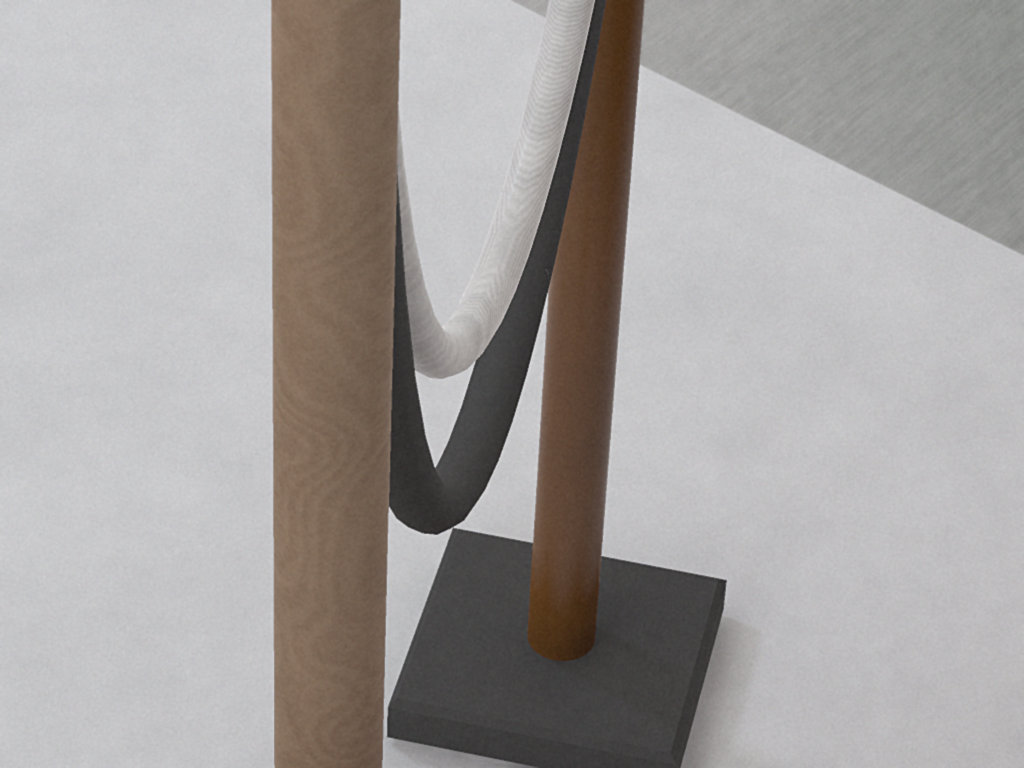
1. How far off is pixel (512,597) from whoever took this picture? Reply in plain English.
The distance between the lens and pixel (512,597) is 953 millimetres.
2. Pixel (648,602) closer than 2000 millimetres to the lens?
Yes
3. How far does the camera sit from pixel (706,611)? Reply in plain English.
In this image, the depth of pixel (706,611) is roughly 952 millimetres.
